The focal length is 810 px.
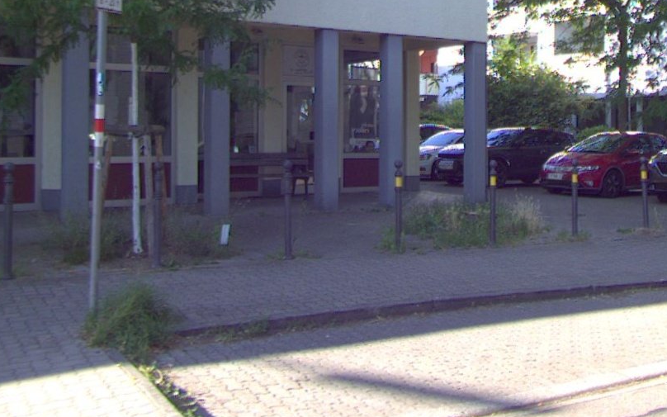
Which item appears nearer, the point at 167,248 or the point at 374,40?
the point at 167,248

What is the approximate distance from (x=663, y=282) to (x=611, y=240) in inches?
90.3

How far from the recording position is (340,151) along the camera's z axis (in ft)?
52.3

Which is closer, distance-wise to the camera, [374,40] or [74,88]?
[74,88]

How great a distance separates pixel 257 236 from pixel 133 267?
7.77ft

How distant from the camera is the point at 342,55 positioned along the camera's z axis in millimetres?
18081

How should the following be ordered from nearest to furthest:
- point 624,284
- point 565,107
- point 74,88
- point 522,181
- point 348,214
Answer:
point 624,284 < point 74,88 < point 348,214 < point 522,181 < point 565,107

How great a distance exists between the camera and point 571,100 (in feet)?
111

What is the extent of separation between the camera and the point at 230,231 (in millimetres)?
11104

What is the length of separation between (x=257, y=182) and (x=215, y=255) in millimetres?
5898

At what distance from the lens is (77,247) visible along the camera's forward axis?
896 centimetres

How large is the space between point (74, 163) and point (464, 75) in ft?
23.7

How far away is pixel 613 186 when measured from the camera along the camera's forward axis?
59.1 ft

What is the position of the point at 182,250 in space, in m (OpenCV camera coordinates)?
(-1.63, 0.42, 8.98)

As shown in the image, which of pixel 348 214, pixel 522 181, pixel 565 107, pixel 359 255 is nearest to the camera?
pixel 359 255

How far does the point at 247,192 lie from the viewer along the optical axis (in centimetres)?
1488

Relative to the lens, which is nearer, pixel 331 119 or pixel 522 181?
pixel 331 119

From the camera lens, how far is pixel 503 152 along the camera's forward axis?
20.2 m

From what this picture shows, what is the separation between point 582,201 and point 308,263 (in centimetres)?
824

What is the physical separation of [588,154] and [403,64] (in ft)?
15.4

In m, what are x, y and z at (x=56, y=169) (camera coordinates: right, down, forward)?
(-3.76, -0.53, 11.23)

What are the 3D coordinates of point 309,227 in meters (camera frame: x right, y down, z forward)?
(-0.34, 0.24, 11.57)

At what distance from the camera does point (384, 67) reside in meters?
13.8
